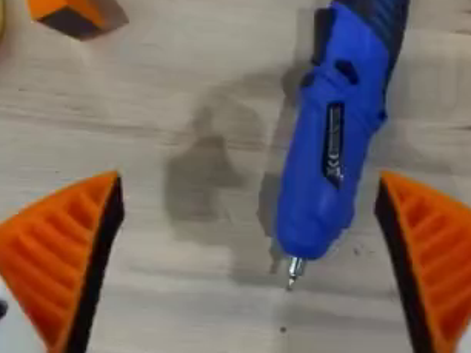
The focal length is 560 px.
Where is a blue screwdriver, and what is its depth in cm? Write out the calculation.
Position in the image: (359, 26)
Edges: (300, 99), (385, 117)
Span in the image = sqrt((385 - 300)^2 + (117 - 99)^2) = 87 px
Physical span: about 5.3 cm
Depth = focal length * physical span / span in the image = 560 * 5.3 / 87 = 34.1 cm
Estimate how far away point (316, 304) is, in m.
0.381
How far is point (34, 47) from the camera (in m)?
0.366
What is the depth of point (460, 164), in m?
0.374
